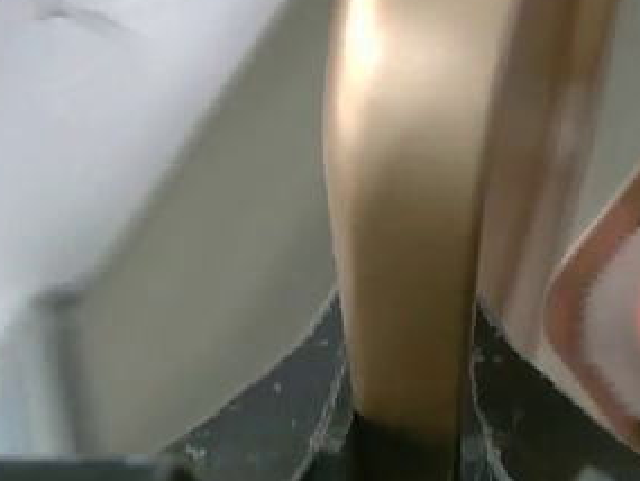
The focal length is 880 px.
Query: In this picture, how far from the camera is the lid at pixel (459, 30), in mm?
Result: 70 mm
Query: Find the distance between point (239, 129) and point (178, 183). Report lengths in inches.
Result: 2.9 in
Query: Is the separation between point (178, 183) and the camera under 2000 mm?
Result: yes
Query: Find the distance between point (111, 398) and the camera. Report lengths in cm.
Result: 65.4 cm
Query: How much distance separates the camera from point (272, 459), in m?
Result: 0.077 m
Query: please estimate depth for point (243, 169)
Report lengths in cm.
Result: 60.5 cm
